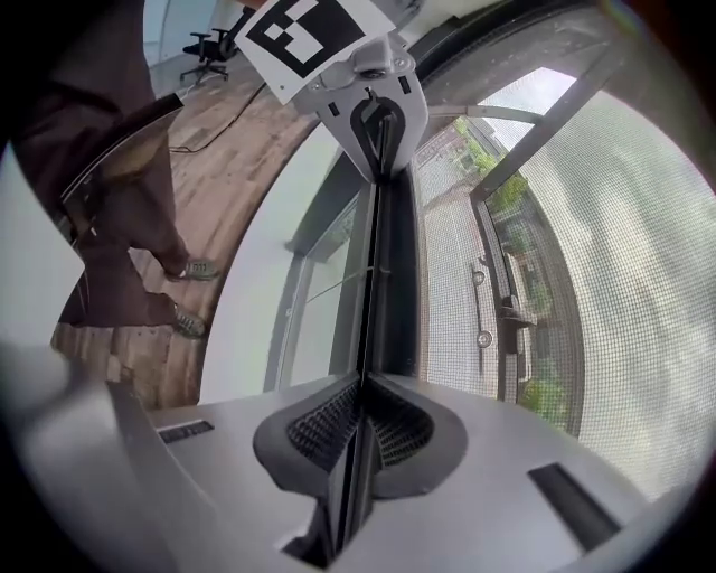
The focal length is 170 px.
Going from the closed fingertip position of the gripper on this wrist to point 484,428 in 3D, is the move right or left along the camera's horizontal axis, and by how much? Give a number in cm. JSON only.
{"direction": "right", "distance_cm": 5.0}

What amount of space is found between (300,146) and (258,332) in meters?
1.58

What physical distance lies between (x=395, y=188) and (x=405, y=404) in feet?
0.60

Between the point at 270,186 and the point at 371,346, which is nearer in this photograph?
the point at 371,346

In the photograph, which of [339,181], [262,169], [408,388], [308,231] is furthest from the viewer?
[262,169]

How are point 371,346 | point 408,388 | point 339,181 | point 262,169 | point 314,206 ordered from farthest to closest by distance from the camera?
point 262,169 > point 314,206 > point 339,181 > point 371,346 > point 408,388

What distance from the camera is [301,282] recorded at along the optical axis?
0.92 metres

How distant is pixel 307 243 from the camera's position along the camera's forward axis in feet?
2.87

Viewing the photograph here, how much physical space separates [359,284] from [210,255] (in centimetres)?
105.5

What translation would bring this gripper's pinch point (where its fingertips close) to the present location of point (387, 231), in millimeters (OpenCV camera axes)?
(31, -107, 43)

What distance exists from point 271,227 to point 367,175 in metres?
0.97

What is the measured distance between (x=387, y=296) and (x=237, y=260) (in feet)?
3.17

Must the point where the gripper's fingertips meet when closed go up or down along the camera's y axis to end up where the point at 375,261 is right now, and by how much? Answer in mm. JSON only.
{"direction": "up", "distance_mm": 77}

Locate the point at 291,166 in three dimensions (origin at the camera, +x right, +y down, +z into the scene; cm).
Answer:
(-54.0, -95.2, 107.9)

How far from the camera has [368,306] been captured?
13.0 cm

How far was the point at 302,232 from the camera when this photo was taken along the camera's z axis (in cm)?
80.5

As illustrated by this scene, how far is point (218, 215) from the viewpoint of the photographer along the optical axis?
80.1cm

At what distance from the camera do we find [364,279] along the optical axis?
0.14 meters

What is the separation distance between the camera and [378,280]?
136 mm

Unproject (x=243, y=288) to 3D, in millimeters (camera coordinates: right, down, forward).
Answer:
(-617, -7, 779)

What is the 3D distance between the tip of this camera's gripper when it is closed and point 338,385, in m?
0.02

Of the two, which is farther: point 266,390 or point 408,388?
point 266,390

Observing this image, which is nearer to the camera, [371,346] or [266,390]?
[371,346]

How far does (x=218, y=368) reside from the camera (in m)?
0.62

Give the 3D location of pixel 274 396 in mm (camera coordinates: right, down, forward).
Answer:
(-39, 49, 64)

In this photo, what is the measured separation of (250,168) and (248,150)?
0.742 feet

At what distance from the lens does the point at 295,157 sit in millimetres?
1118
